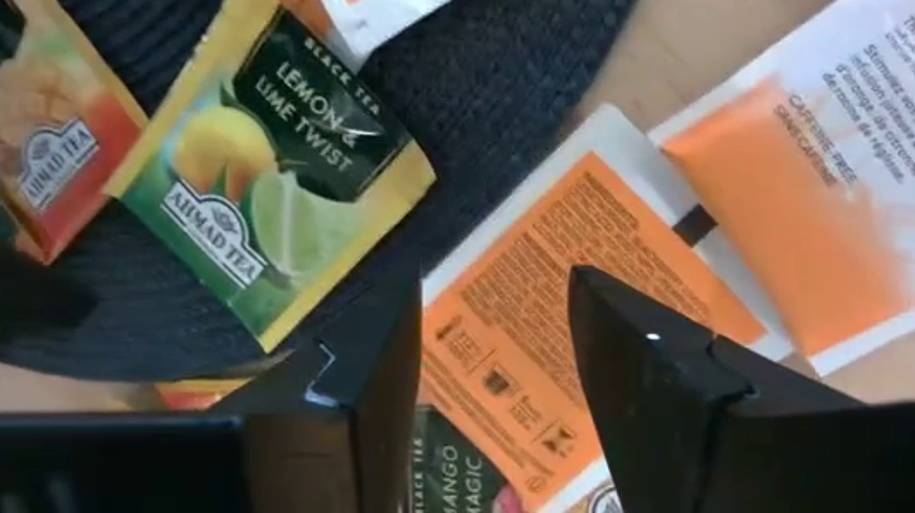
To push the orange-backed sachet located at 522,293 away from the yellow-and-green lemon lime paper sachet located at 271,157, should I put my hand on the right or left side of the orange-backed sachet located at 522,293, as seen from the camera?
A. left
B. right
Answer: A
If the yellow-and-green lemon lime paper sachet located at 271,157 is tapped gently on its left side as the camera sees it, so it shifts a bit, are the red-orange mango sachet located at 26,107 and the yellow-and-green lemon lime paper sachet located at 271,157 closer together or further apart afterwards?
A. closer together
B. further apart
Answer: B
A scan reads the image's pixels row by row starting from the top. Which does it reach first, the yellow-and-green lemon lime paper sachet located at 271,157 or the orange-backed sachet located at 522,293?
A. the orange-backed sachet
B. the yellow-and-green lemon lime paper sachet
Answer: B
If this camera image were flipped horizontally twice, which side of the red-orange mango sachet located at 26,107 would the orange-backed sachet located at 522,293 be on: right or left?
A. left
B. right
Answer: B
Pushing a blind up over this picture from the bottom, which disappears first: the yellow-and-green lemon lime paper sachet located at 271,157 or the orange-backed sachet located at 522,293?
A. the orange-backed sachet
B. the yellow-and-green lemon lime paper sachet
Answer: A
